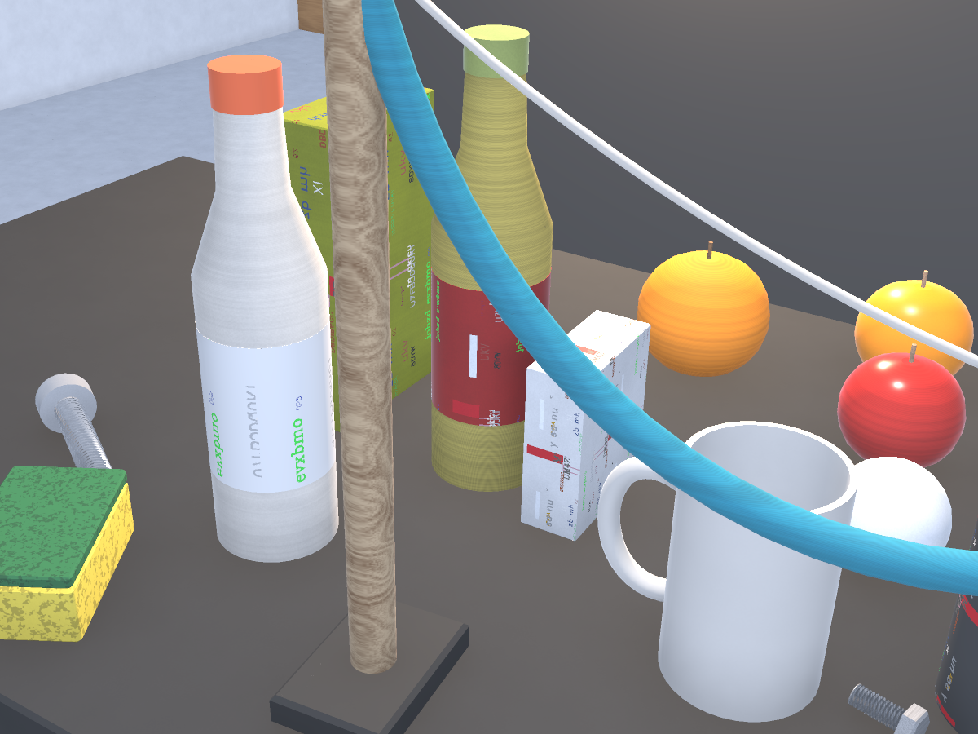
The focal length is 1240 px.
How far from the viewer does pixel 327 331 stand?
56.3 centimetres

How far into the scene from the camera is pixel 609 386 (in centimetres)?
40.8

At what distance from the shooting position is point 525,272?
0.597 meters

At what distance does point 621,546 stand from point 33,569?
9.90 inches

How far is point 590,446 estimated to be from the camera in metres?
0.597

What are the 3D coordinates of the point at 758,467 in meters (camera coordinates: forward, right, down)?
(0.527, 0.114, 0.043)

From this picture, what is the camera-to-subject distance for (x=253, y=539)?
1.932 feet

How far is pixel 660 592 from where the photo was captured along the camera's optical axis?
53.9 centimetres

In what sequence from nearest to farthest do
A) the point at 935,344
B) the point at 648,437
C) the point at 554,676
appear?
the point at 935,344
the point at 648,437
the point at 554,676

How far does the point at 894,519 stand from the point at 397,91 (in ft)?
1.028

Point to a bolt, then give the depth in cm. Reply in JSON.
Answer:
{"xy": [890, 712], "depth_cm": 49.9}

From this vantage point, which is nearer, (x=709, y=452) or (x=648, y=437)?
(x=648, y=437)

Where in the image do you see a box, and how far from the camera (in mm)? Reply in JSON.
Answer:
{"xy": [570, 437], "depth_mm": 588}

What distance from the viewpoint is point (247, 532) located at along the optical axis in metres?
0.588

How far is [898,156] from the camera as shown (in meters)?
1.059

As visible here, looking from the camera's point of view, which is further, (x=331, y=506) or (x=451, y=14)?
(x=451, y=14)

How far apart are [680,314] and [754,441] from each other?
21.2 centimetres

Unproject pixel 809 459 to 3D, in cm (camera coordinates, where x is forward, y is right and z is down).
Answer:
(51.4, 13.2, 3.8)

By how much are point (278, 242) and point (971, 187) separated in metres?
0.713
